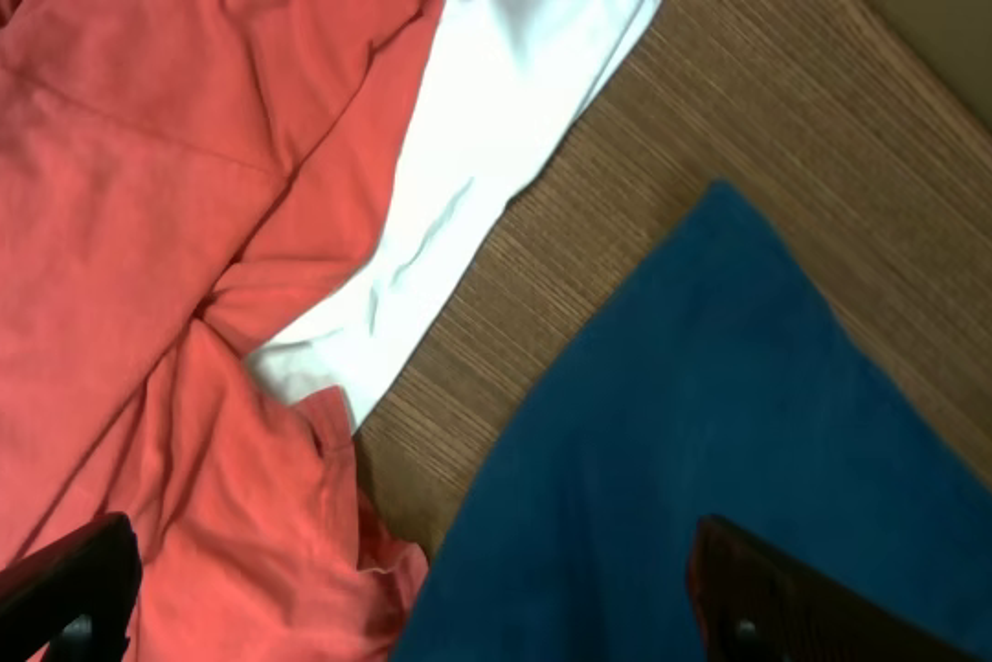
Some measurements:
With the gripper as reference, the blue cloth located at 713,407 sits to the right.
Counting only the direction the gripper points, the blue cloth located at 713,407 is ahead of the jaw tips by 6 inches.
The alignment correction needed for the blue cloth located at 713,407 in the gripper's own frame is 5 inches right and 3 inches down.
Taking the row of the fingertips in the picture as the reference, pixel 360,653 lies below it.
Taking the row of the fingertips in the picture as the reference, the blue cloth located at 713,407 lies above it.
